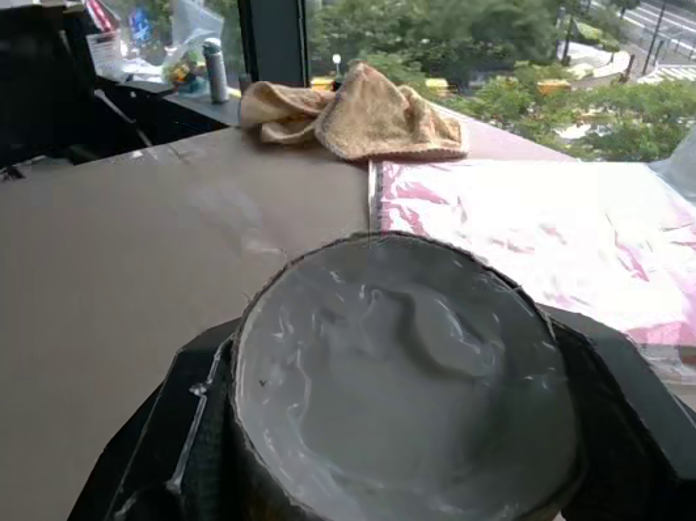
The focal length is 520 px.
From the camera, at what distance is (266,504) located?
67mm

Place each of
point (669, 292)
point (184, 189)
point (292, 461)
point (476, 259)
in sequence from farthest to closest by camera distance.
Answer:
point (184, 189) → point (669, 292) → point (476, 259) → point (292, 461)

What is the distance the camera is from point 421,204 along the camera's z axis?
0.43 m

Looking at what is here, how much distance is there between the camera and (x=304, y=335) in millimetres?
80

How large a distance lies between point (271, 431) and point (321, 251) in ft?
0.11

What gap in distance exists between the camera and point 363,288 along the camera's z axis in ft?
0.28

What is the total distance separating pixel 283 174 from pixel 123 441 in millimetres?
485

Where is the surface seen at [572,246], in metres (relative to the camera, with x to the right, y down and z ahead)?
(0.160, -0.010, 0.372)

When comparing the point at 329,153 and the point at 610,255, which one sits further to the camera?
the point at 329,153

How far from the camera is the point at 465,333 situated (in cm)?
7.9

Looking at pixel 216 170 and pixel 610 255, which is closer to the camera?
pixel 610 255

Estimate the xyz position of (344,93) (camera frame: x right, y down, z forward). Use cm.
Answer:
(-0.4, -18.1, 56.4)

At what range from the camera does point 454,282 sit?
0.09 m

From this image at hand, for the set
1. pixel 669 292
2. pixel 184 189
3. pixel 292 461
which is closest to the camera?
pixel 292 461

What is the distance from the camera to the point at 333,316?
8.2 cm

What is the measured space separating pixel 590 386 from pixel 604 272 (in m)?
0.31

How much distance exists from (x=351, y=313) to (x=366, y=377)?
11 millimetres

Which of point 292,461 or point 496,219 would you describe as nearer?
point 292,461

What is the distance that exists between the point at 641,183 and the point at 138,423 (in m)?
0.47

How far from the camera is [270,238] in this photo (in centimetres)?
42.8

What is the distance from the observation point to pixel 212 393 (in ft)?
0.23

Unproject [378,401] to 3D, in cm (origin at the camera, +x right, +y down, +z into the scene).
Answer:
(0.4, 2.0, 7.5)
